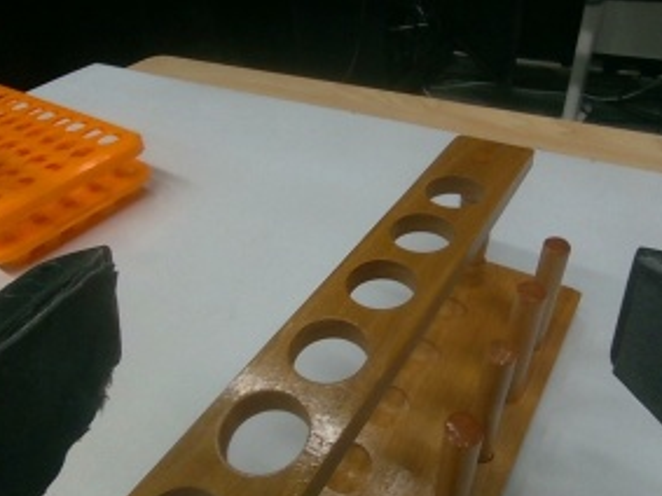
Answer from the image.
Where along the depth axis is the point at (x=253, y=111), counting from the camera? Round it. Approximately 0.48 meters.
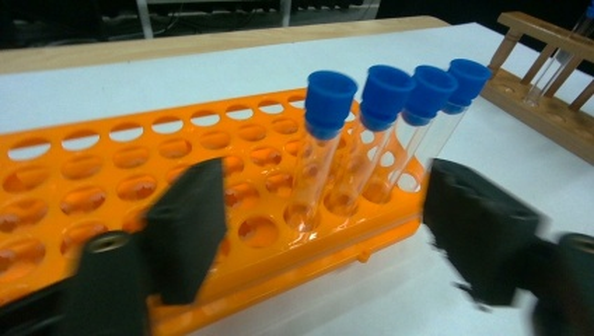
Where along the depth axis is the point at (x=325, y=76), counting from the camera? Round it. Approximately 0.10 meters.
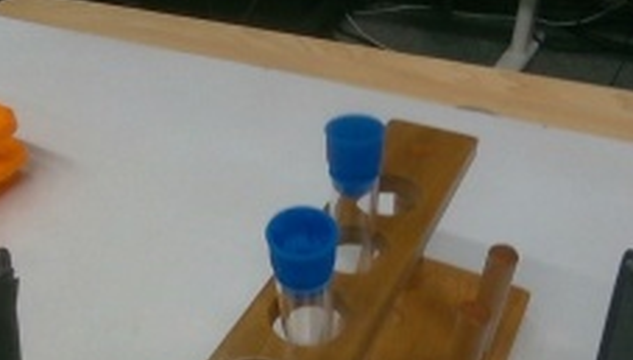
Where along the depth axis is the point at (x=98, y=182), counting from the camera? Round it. Approximately 0.36 meters.
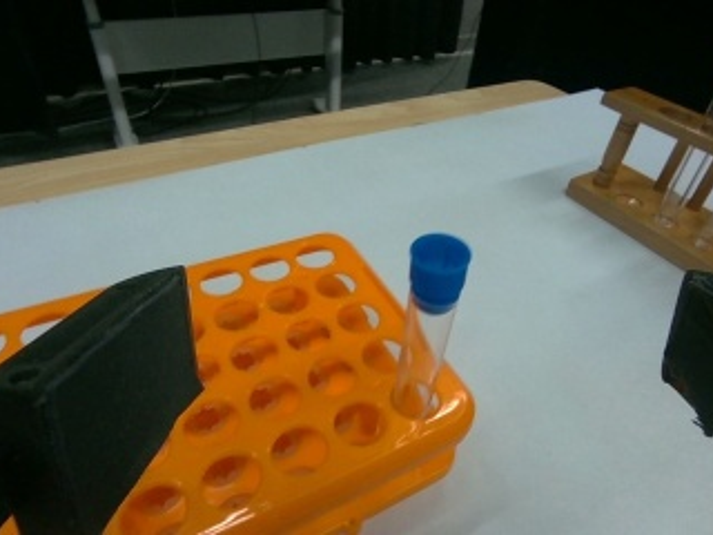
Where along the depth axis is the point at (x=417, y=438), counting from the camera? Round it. Approximately 0.16 meters.
